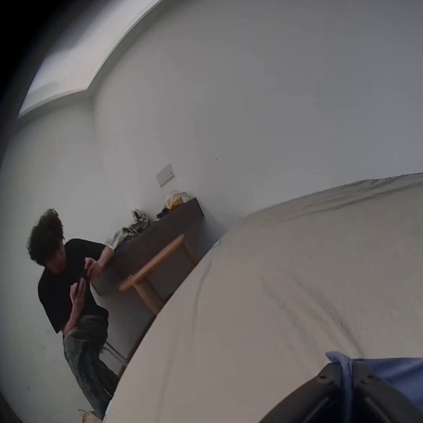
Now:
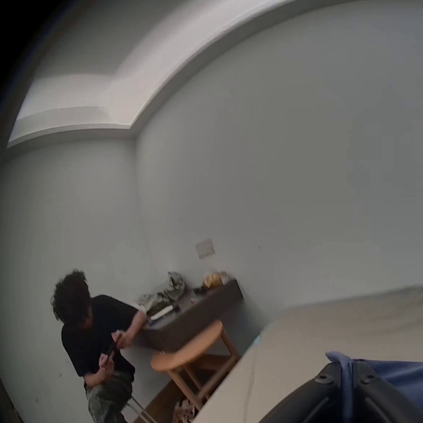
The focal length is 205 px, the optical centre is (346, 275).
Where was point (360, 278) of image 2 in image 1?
[312, 175]
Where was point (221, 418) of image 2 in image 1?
[178, 303]
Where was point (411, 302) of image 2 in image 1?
[361, 189]
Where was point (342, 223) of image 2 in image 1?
[293, 125]
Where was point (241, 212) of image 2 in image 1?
[198, 131]
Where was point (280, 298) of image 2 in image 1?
[238, 207]
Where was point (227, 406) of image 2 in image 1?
[184, 292]
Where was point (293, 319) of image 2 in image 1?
[250, 220]
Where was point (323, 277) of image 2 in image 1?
[278, 179]
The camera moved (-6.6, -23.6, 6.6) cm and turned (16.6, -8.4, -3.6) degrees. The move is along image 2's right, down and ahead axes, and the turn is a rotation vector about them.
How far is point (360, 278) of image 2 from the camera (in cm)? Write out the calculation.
Same point in image 1: (312, 175)
Lens distortion: too large to triangulate
Depth by eye ≈ 103.1 cm
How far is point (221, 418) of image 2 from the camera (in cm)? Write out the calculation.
Same point in image 1: (178, 303)
Lens distortion: too large to triangulate
Depth by eye ≈ 45.4 cm
